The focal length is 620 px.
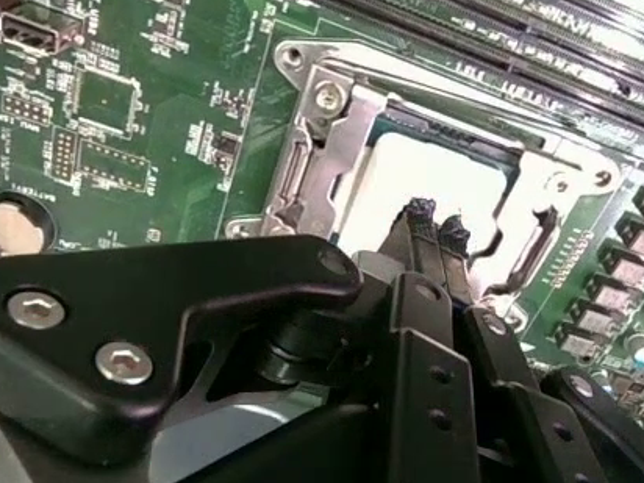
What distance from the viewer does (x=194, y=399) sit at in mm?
96

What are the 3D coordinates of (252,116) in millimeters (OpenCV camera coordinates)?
(-19, -34, 178)

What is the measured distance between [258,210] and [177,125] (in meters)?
0.033

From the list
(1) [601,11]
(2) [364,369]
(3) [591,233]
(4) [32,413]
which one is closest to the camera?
(4) [32,413]

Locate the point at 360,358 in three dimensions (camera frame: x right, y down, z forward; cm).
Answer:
(0.7, 2.1, 11.1)

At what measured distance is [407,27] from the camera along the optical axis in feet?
0.524

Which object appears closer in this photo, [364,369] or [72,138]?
[364,369]

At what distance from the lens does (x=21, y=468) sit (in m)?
0.068

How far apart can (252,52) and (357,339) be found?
9.2cm

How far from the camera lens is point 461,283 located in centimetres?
13.9

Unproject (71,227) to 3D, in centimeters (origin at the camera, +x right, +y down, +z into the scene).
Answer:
(-7.8, -0.4, 20.1)

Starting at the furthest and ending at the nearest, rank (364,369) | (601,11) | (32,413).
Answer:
(601,11) → (364,369) → (32,413)

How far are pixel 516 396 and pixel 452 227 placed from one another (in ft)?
0.219

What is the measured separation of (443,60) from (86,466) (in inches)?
5.15

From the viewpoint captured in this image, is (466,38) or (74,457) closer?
(74,457)

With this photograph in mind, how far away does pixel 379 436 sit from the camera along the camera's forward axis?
78mm

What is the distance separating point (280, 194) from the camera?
7.16 inches

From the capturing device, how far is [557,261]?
190 mm

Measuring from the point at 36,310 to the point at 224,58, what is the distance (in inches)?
4.40

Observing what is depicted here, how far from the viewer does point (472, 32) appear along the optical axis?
158 mm

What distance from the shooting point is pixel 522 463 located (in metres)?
0.085

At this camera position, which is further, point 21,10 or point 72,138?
point 72,138

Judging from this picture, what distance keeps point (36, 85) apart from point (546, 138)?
141 millimetres
